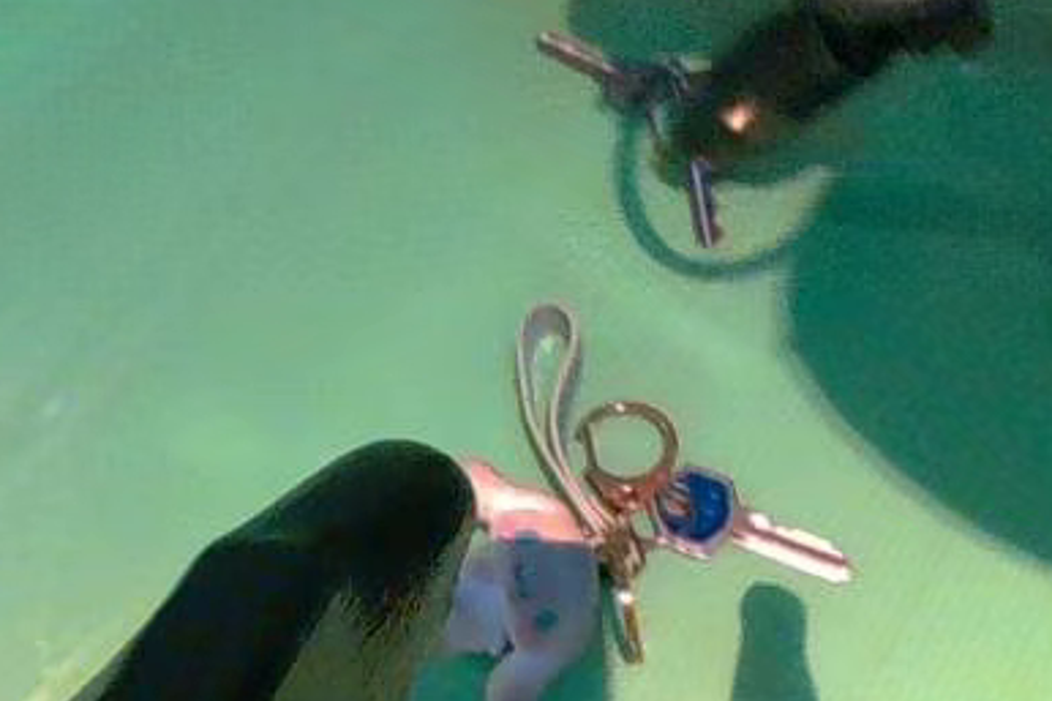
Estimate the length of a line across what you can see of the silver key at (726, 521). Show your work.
Real size ≈ 4.4 cm
Edge pixels: (658, 499), (849, 563)
Size in the image = √((849 − 658)² + (563 − 499)²) = 201 px
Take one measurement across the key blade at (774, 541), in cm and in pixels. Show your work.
Real size ≈ 2.7 cm
Edge pixels: (733, 525), (850, 570)
Size in the image = √((850 − 733)² + (570 − 525)²) = 125 px
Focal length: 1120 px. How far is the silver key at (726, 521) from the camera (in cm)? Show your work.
Depth = focal length × real size ÷ size in the image = 1120 × 4.4 ÷ 201 = 24.5 cm
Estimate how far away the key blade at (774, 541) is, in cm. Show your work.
Depth = focal length × real size ÷ size in the image = 1120 × 2.7 ÷ 125 = 24.2 cm
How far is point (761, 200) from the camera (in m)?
0.283
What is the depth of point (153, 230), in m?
0.275
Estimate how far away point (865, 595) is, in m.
0.238
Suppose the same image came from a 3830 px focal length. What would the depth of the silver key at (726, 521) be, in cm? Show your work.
Depth = focal length × real size ÷ size in the image = 3830 × 4.4 ÷ 201 = 83.8 cm
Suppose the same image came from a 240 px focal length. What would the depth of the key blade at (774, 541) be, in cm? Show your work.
Depth = focal length × real size ÷ size in the image = 240 × 2.7 ÷ 125 = 5.2 cm
